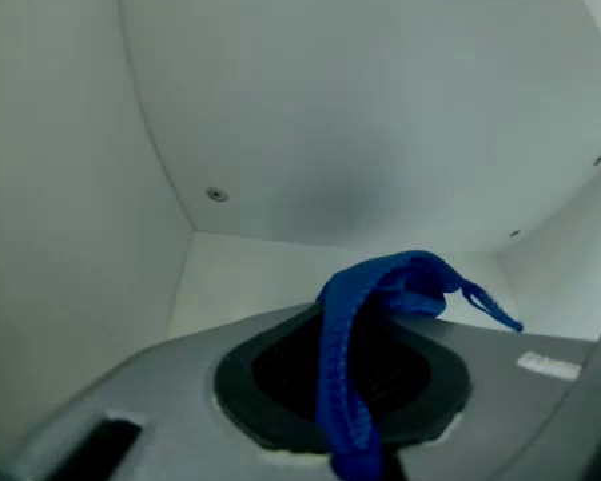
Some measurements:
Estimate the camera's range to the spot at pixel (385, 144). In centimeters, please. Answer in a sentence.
Relative to the camera, the spot at pixel (385, 144) sits at a depth of 8.9 centimeters.
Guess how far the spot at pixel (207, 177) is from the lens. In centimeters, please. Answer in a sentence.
Along the camera's viewing axis, the spot at pixel (207, 177) is 11.7 centimeters out.
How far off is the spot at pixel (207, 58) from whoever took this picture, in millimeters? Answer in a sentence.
Relative to the camera, the spot at pixel (207, 58) sits at a depth of 58 millimeters.
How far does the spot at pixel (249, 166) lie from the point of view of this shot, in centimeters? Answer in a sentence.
The spot at pixel (249, 166) has a depth from the camera of 10.8 centimeters.
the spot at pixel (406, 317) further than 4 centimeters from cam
yes
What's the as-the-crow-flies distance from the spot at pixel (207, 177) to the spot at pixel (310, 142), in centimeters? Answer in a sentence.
The straight-line distance between the spot at pixel (207, 177) and the spot at pixel (310, 142) is 6.8 centimeters.
